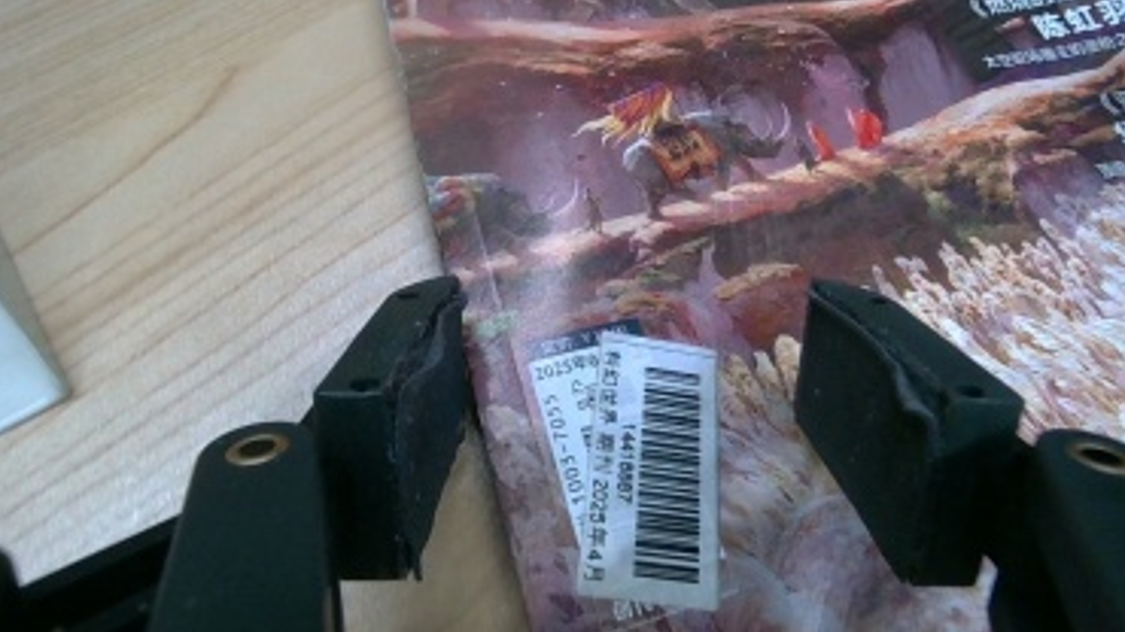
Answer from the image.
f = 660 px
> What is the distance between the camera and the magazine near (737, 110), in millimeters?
about 129 mm
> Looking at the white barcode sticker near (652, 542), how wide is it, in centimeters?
about 1.7 cm
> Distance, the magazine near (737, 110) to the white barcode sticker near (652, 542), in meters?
about 0.084 m
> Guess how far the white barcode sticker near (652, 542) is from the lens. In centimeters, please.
about 8.6 cm
